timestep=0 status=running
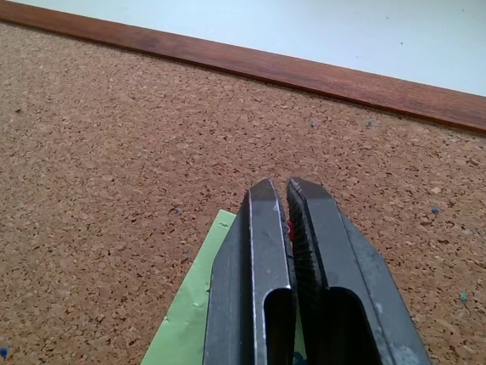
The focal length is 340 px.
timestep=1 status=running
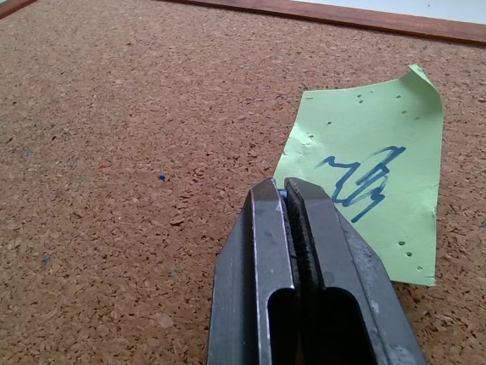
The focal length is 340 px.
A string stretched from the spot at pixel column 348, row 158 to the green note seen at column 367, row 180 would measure 0.4 in.
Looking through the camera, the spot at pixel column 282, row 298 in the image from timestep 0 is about 2.4 in away.
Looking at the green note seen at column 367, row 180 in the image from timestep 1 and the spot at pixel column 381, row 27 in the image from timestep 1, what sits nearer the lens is the green note seen at column 367, row 180 in the image from timestep 1.
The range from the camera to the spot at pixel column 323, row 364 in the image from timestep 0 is 2.6 in.
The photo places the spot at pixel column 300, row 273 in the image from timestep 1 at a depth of 2.6 in.
